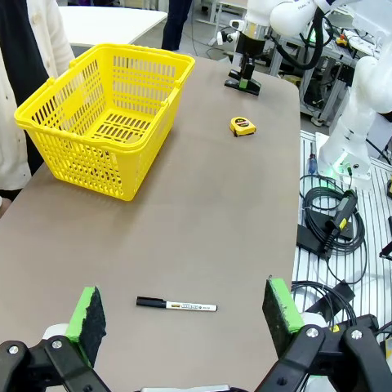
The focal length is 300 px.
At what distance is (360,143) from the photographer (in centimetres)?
87.4

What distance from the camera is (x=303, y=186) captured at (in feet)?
2.971

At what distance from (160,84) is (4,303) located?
592mm

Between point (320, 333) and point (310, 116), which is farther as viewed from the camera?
point (310, 116)

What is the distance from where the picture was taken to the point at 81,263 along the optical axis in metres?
0.499

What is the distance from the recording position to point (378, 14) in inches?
64.75

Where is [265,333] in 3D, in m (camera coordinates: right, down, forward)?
(0.123, 0.238, 0.467)

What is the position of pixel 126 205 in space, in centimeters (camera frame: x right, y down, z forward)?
(-14.2, 1.9, 59.1)

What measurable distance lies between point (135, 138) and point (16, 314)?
0.481 meters

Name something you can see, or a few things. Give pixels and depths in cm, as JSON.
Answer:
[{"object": "basket", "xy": [105, 114], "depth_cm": 74.5}]

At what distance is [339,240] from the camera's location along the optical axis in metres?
0.779

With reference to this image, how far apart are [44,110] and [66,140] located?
133 millimetres

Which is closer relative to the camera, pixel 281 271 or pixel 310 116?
pixel 281 271

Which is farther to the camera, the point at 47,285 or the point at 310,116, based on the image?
the point at 310,116

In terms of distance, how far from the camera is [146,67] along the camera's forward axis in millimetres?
669

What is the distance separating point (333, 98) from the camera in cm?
224.6

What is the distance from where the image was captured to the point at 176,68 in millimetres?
654

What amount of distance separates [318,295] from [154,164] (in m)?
0.525
